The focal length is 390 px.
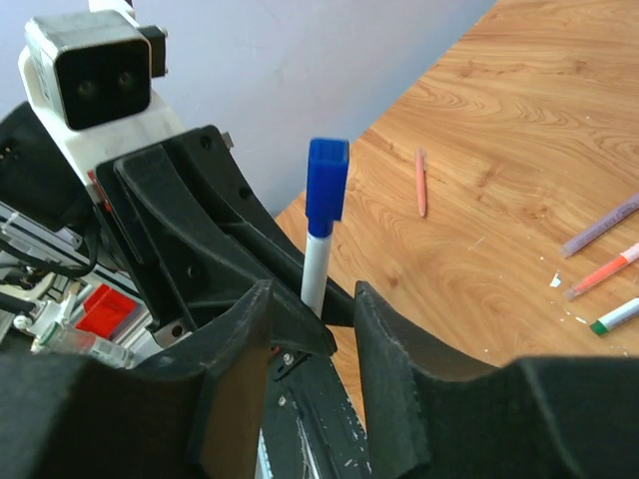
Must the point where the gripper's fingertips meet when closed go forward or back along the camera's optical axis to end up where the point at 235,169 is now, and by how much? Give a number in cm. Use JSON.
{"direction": "forward", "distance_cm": 4.4}

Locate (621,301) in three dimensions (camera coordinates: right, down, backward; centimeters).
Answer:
(23.7, 5.1, -29.9)

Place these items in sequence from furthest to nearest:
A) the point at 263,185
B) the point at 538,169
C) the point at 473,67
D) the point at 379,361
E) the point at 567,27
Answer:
1. the point at 263,185
2. the point at 473,67
3. the point at 567,27
4. the point at 538,169
5. the point at 379,361

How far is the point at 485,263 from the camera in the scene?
39.9 cm

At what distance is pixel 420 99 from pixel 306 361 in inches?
18.97

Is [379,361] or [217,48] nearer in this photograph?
[379,361]

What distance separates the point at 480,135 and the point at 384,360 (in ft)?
1.674

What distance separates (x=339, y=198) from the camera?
0.119m

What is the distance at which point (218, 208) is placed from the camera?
0.607 feet

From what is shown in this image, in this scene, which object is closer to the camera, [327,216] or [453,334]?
[327,216]

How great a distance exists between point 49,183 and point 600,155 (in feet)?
1.543

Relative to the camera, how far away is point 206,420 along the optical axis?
2.49 inches

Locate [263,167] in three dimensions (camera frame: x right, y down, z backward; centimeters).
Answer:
(-10.6, -13.8, -77.1)

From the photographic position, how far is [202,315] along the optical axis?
0.624 feet

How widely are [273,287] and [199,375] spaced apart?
0.099m

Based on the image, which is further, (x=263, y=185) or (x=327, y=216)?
(x=263, y=185)

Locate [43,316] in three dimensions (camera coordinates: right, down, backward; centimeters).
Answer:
(-87.1, 25.5, -122.3)

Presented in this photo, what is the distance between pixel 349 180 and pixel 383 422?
605 mm

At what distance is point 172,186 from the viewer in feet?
0.568

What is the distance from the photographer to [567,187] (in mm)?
389

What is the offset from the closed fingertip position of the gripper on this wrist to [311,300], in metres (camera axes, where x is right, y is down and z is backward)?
(0.004, 0.006, -0.008)

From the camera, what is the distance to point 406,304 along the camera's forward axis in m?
0.434

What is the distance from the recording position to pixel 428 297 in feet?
1.378

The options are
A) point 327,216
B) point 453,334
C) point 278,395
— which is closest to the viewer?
point 327,216

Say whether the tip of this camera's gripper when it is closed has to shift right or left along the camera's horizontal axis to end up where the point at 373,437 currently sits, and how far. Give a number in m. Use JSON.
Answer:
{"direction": "right", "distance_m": 0.021}

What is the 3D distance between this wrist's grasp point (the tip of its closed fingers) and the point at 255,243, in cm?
3.9

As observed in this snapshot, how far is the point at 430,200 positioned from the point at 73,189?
40.7 centimetres
